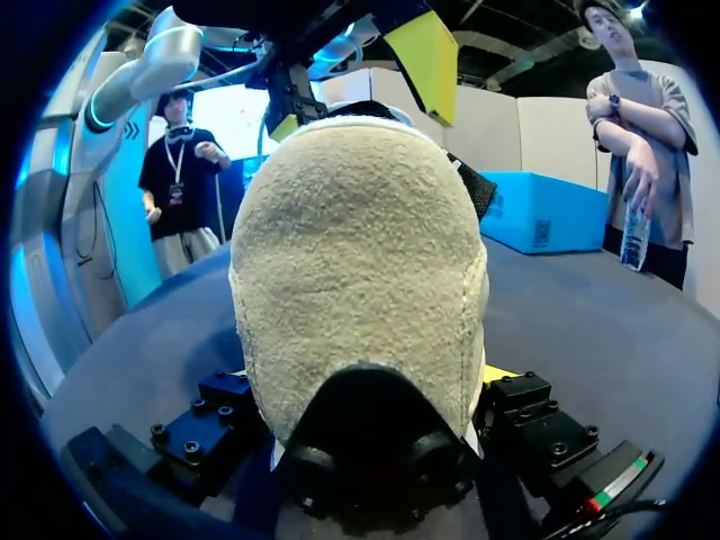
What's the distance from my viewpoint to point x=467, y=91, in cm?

It's 158.2 centimeters away.

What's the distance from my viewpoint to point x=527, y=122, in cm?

It's 159.9 centimeters away.

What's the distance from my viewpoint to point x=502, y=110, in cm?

It's 163.5 centimeters away.

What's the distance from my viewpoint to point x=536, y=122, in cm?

It's 151.2 centimeters away.

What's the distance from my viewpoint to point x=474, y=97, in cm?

It's 159.8 centimeters away.

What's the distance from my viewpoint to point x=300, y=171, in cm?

It's 5.2 centimeters away.

